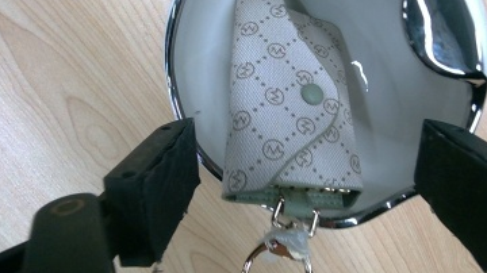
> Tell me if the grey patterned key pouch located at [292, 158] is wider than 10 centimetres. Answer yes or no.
No.
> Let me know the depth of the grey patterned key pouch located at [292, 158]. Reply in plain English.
The estimated depth of the grey patterned key pouch located at [292, 158] from the camera is 11.7 centimetres.
